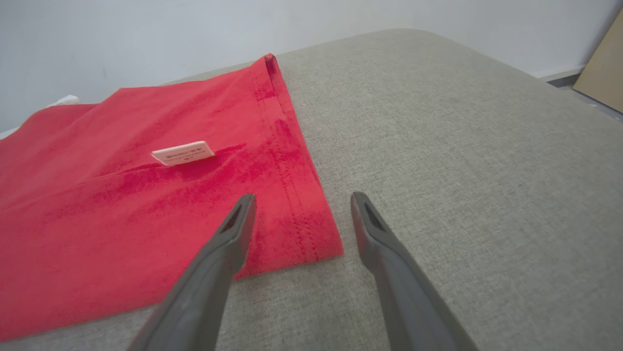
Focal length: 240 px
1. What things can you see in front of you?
I can see a red cloth with a small white label, a grey surface, a pale wall, a tan object at the right edge and my two gripper fingers.
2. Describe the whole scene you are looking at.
A red cloth with a stitched hem lies over the left part of a wide grey surface, with a small white label on top of it. My two dark gripper fingers reach in from the bottom, and the right side of the surface is bare. A pale wall runs along the back, and part of a tan object shows at the right edge.
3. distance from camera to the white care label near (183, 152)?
13.9cm.
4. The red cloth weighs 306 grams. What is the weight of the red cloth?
306 grams
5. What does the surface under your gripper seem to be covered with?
Grey woven fabric
